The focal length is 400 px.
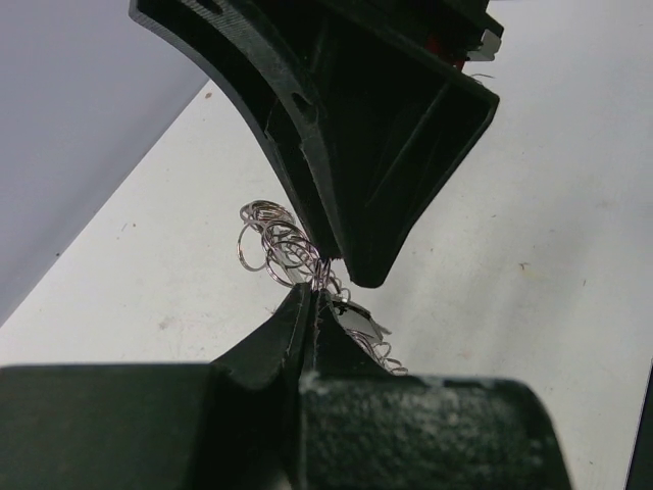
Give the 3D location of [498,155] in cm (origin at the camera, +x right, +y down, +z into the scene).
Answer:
(19.3, -10.4, 44.2)

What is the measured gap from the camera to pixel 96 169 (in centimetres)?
64.4

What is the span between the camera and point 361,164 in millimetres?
131

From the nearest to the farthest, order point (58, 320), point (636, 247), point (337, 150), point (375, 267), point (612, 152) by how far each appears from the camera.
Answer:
point (337, 150) → point (375, 267) → point (636, 247) → point (612, 152) → point (58, 320)

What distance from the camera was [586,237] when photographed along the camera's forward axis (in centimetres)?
36.5

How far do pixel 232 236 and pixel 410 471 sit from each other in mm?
492

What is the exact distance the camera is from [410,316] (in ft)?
1.24

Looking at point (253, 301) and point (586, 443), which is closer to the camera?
point (586, 443)

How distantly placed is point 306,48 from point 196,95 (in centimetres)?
68.2

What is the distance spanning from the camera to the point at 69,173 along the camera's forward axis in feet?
2.00

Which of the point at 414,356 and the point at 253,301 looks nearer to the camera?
the point at 414,356

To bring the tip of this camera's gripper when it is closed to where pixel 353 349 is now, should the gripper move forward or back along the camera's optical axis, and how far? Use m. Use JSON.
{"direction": "back", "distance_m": 0.062}

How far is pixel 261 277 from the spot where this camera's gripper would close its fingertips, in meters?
0.31

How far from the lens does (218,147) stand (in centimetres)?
61.0

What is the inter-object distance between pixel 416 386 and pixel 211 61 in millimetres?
129

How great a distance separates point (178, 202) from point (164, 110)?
0.778 feet

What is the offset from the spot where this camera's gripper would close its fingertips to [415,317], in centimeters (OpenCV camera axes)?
(9.1, 4.7, 22.7)

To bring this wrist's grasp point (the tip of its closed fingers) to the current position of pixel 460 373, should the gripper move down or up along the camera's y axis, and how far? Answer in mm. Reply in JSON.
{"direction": "down", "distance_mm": 88}

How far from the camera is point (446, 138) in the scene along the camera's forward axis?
5.21 inches

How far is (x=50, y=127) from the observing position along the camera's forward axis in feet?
1.87

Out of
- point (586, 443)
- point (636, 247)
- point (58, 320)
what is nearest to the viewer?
point (586, 443)

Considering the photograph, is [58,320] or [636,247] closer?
[636,247]

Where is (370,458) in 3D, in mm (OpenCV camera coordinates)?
(3, 15, 29)

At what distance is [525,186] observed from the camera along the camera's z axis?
1.350 feet

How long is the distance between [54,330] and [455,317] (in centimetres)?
49.6

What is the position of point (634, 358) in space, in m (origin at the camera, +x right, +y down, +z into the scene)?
(0.239, 0.084, 0.306)

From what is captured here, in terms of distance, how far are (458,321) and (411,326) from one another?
42 millimetres
